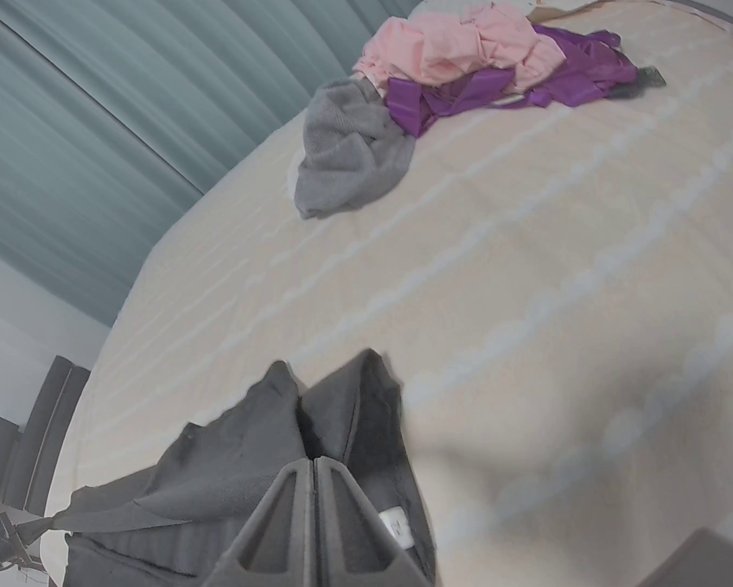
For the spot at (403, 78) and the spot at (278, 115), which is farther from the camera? the spot at (278, 115)
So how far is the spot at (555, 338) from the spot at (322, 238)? approximately 24.6cm
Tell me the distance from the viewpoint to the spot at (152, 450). approximately 25.0cm
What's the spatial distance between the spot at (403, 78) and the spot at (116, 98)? approximately 154.1cm
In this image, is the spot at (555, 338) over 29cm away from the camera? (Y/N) N
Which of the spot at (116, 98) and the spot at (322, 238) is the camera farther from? the spot at (116, 98)
